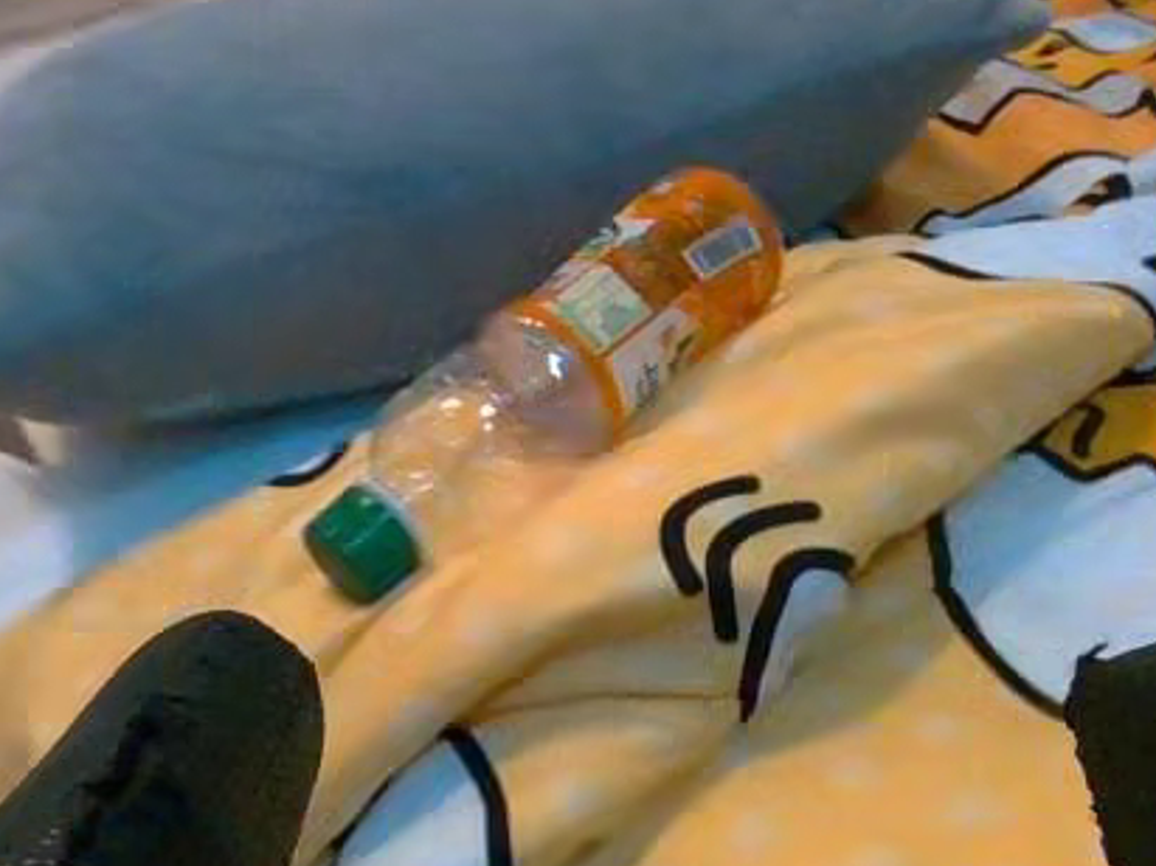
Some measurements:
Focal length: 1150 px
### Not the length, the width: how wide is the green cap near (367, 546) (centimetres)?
2.7

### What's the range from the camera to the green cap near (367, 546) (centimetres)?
32.7

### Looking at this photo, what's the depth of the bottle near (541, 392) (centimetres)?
36.0

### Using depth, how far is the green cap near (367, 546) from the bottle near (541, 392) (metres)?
0.076

